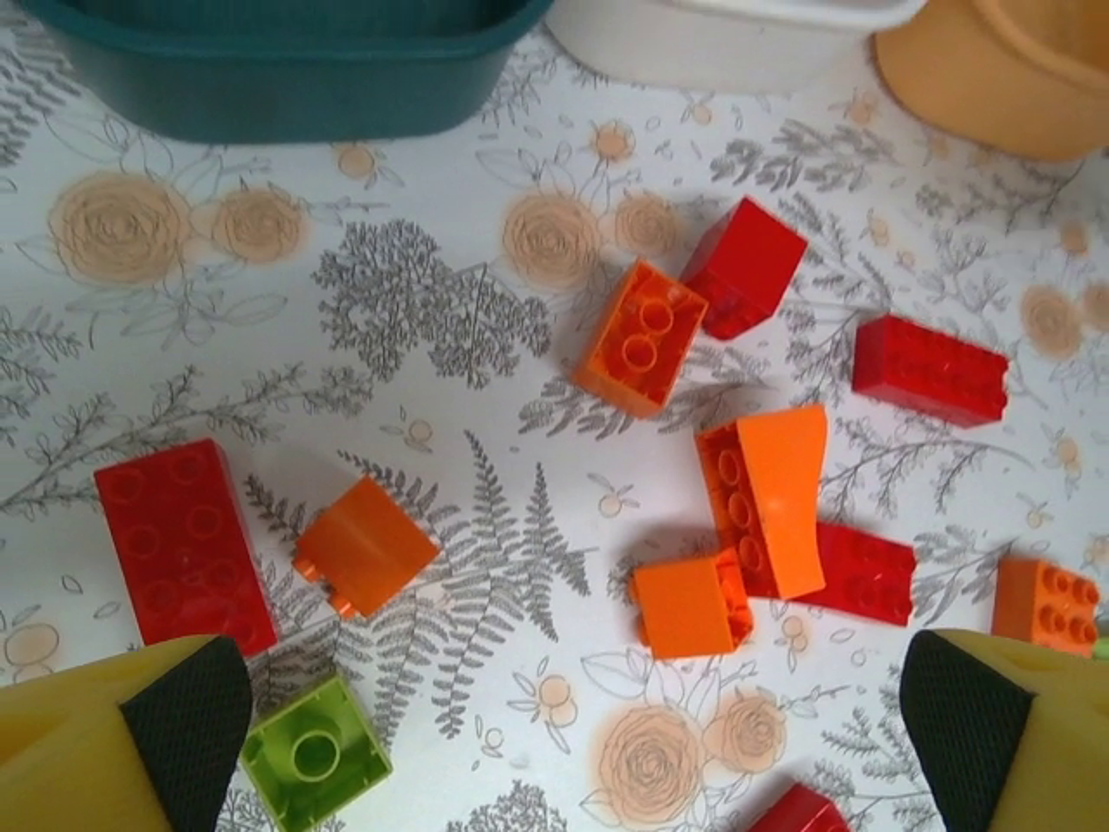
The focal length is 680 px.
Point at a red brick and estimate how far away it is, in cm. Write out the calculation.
Pixel: (858, 572)
Endpoints: (851, 614), (871, 535)
Size in pixels = √((871 − 851)² + (614 − 535)²) = 81 px
Actual size ≈ 3.1 cm
Depth = focal length × actual size ÷ size in pixels = 680 × 3.1 ÷ 81 = 26.0 cm
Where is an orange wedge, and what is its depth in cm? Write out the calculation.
Pixel: (364, 546)
Endpoints: (323, 510), (401, 591)
Size in pixels = √((401 − 323)² + (591 − 510)²) = 112 px
Actual size ≈ 3.2 cm
Depth = focal length × actual size ÷ size in pixels = 680 × 3.2 ÷ 112 = 19.4 cm
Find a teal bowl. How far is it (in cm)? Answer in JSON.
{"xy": [262, 70], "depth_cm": 18.4}
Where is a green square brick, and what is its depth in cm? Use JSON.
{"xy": [316, 751], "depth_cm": 18.7}
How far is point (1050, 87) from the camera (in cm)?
29.1
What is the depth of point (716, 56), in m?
0.264
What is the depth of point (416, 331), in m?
0.240
